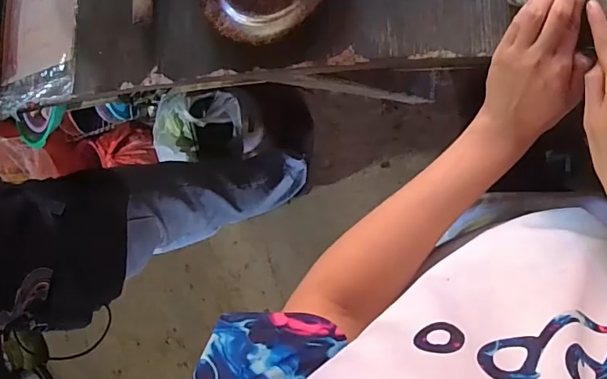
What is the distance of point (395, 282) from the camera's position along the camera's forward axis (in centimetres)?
41.3

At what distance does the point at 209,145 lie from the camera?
4.417ft

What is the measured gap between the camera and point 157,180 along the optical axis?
105.1 cm

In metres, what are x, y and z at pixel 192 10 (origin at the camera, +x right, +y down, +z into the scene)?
(-0.146, -0.206, 0.544)

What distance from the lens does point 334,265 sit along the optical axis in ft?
1.383

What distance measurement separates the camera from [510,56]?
0.379 metres

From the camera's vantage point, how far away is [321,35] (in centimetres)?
48.8

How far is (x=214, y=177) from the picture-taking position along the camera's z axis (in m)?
1.264

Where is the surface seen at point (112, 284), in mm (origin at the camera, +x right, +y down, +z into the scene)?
(-392, 181, 892)

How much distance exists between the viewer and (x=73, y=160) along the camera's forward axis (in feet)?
5.737

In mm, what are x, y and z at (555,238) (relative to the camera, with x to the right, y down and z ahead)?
(212, 44, 368)

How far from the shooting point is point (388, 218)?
1.398ft
